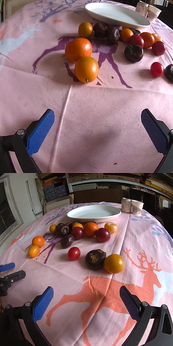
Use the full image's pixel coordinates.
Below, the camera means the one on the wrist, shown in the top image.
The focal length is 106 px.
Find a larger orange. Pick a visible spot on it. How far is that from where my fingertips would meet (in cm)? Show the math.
Where the fingertips would meet: pixel (97, 108), depth ~ 13.1 cm
Larger orange: pixel (78, 49), depth ~ 15.3 cm
Ahead = object depth - fingertip depth = 15.3 - 13.1 = 2.2 cm
Right of the fingertips ~ -2.8 cm
Down from the fingertips ~ -8.1 cm
Straight-line distance = sqrt(ahead**2 + right**2 + down**2) = sqrt(2.2**2 + (-2.8)**2 + (-8.1)**2) = 8.8 cm
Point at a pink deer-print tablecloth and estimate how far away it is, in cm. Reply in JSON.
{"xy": [98, 113], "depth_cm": 13.0}
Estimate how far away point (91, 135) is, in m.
0.111
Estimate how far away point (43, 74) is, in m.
0.157
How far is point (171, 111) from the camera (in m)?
0.144
